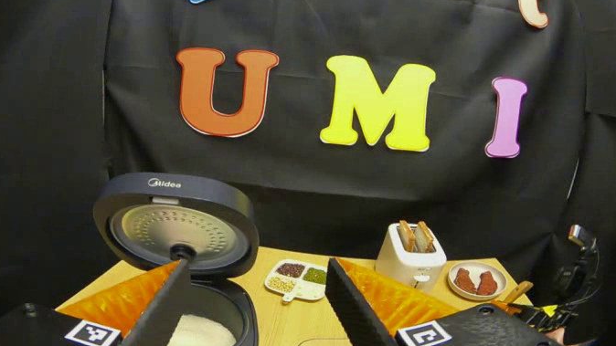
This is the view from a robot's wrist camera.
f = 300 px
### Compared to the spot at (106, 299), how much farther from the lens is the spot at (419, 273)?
Along the optical axis, the spot at (419, 273) is offset behind the spot at (106, 299) by 46.0 cm.

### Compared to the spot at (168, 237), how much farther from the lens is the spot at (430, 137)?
Along the optical axis, the spot at (430, 137) is offset behind the spot at (168, 237) by 47.6 cm.

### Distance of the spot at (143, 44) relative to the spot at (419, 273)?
The spot at (143, 44) lies at a distance from the spot at (419, 273) of about 103.1 cm.

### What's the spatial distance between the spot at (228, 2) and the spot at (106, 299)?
The real-world distance between the spot at (228, 2) and the spot at (106, 299) is approximately 91.2 cm.

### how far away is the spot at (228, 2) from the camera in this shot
The spot at (228, 2) is at a depth of 71.4 cm.

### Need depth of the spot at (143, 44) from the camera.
The spot at (143, 44) is at a depth of 72.1 cm.

